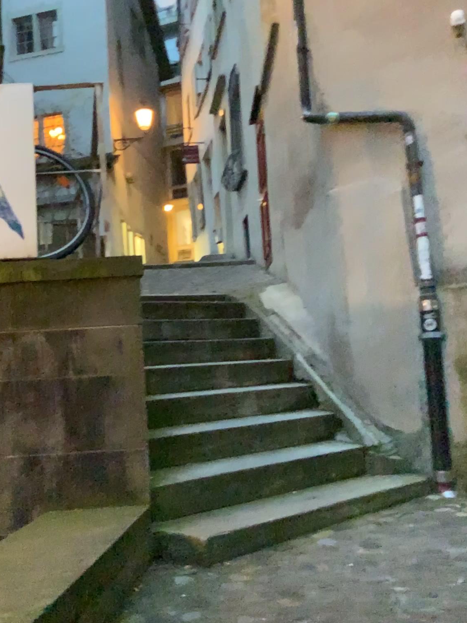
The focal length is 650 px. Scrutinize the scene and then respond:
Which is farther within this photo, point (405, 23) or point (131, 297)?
point (405, 23)

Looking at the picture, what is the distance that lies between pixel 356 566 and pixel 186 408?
1600 mm

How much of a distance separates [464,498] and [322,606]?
1.59 meters

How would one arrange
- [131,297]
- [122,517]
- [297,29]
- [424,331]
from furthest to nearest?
[297,29]
[424,331]
[131,297]
[122,517]

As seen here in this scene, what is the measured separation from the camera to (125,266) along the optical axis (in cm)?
313

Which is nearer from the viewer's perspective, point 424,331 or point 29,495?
point 29,495

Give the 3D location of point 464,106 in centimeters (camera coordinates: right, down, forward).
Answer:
(150, -133, 429)

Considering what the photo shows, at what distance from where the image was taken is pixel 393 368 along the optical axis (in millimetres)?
4233

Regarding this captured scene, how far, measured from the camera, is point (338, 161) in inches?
183

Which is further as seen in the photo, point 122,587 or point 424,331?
point 424,331

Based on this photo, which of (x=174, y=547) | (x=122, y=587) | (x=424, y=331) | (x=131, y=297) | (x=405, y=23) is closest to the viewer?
(x=122, y=587)

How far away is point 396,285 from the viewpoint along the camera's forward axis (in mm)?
4292

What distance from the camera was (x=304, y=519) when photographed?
3.25 meters

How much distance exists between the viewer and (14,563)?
7.14 ft

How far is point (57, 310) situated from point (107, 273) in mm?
297

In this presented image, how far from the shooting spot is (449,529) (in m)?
3.18

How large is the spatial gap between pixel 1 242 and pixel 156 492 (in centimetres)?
146

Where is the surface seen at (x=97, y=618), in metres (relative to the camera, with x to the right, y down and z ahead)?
(-0.46, 1.03, 2.15)

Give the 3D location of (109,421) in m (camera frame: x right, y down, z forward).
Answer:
(-0.59, 0.52, 3.07)

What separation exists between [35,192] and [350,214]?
219 centimetres

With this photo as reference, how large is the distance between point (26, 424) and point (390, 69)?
10.8ft

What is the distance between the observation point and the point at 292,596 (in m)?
2.49

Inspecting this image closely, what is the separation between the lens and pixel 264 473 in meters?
3.65
